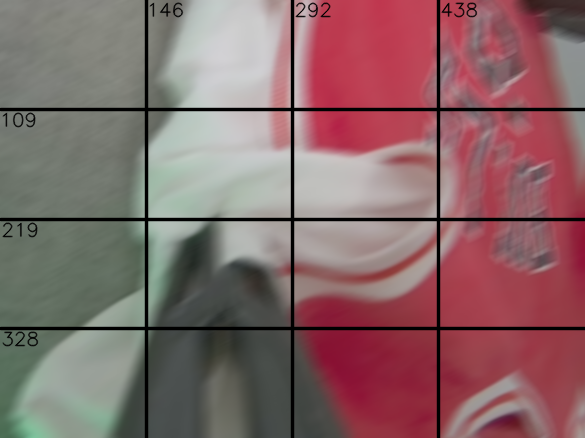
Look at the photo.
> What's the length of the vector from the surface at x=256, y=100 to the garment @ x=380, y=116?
about 1.8 inches
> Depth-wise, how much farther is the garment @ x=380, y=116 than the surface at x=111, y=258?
about 1.9 inches
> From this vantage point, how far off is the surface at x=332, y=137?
about 5.0 inches
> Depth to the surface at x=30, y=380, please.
about 3.3 inches
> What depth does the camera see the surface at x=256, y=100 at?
about 4.4 inches
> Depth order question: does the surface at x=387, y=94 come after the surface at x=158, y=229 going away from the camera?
yes
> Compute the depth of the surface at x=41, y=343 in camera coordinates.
about 3.3 inches
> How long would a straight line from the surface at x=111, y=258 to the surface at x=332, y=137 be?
about 2.5 inches
